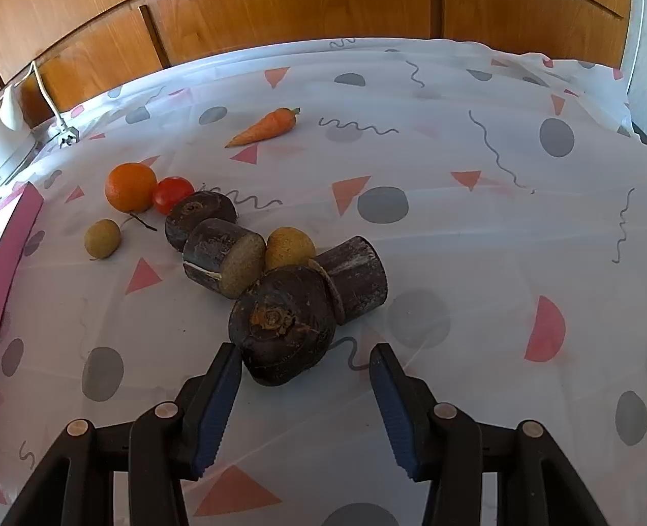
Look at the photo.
**What's the depth of the point at [294, 113] in this frame? Answer in a sentence.**
The camera is 23.5 cm from the point at [294, 113].

**What's the depth of the point at [173, 446] in this frame? Answer in a sentence.**
The camera is 6.0 cm from the point at [173, 446].

**What's the depth of the point at [239, 366] in this frame? Answer in a sentence.**
The camera is 10.6 cm from the point at [239, 366].

**What's the depth of the point at [508, 149] in this frame? Answer in a sentence.**
The camera is 19.9 cm from the point at [508, 149].

